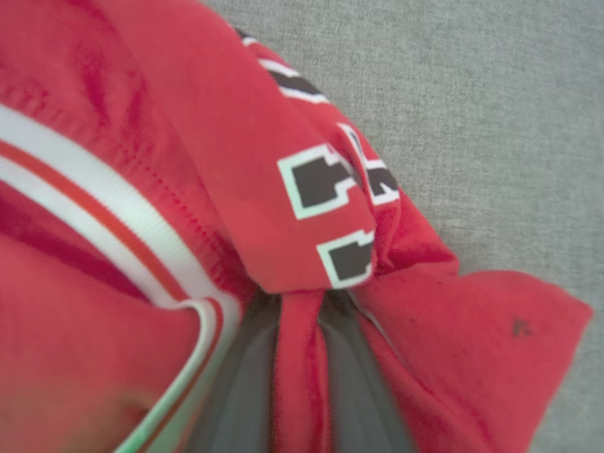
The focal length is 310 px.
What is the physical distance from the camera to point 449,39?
0.401 ft

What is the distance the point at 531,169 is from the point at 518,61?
48 mm

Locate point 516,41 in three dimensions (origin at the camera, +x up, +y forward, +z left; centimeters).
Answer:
(7.9, 12.5, -9.1)

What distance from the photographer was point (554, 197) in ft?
0.375

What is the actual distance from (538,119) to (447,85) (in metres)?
0.040

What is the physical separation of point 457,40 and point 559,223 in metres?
0.083

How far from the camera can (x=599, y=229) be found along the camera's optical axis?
11.4 cm

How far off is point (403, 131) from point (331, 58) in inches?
1.56

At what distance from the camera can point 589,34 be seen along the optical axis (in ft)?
0.424

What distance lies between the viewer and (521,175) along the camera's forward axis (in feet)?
0.376

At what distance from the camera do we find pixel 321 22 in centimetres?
11.9

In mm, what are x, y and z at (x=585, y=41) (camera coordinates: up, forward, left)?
(83, 128, -127)

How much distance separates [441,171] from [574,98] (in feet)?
0.236

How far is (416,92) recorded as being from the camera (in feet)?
0.384

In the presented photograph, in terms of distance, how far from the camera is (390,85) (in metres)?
0.117

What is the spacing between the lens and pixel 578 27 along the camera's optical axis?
0.424 ft

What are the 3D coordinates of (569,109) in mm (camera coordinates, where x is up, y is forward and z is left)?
(48, 122, -110)

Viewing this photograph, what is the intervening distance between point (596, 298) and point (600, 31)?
4.77 inches
